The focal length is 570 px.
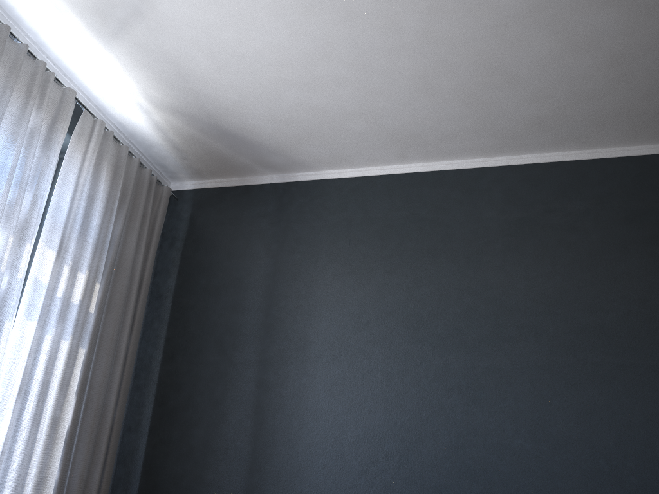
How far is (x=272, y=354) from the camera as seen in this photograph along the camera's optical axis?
11.3 feet

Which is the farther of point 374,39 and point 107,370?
point 107,370

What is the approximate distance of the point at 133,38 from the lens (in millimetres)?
2833

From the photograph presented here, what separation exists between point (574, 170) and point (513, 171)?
0.35 meters

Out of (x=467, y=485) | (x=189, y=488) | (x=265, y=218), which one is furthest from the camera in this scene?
(x=265, y=218)

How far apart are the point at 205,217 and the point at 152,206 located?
1.41 ft

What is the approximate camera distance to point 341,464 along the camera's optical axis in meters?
3.09

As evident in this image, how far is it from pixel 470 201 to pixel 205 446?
216cm

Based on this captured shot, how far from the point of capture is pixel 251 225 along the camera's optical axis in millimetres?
3850

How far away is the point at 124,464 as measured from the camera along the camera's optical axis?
11.1ft

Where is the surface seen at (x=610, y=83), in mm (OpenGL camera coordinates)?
(1430, 880, -2905)

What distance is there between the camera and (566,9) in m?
2.50

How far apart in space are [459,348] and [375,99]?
1.46 metres

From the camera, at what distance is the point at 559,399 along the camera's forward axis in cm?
295

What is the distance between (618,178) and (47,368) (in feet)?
10.6

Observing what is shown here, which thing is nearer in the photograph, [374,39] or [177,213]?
[374,39]

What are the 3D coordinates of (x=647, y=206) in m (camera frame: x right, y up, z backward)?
(1.81, 0.28, -3.24)

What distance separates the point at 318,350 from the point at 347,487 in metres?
0.77

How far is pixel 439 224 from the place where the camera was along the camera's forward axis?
3.51m

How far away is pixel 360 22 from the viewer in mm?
2640

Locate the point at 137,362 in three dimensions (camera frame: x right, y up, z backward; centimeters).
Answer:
(-123, -68, -365)

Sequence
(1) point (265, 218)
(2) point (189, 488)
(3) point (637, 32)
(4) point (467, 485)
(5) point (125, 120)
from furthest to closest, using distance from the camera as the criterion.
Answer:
(1) point (265, 218), (5) point (125, 120), (2) point (189, 488), (4) point (467, 485), (3) point (637, 32)

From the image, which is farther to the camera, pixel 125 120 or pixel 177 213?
pixel 177 213
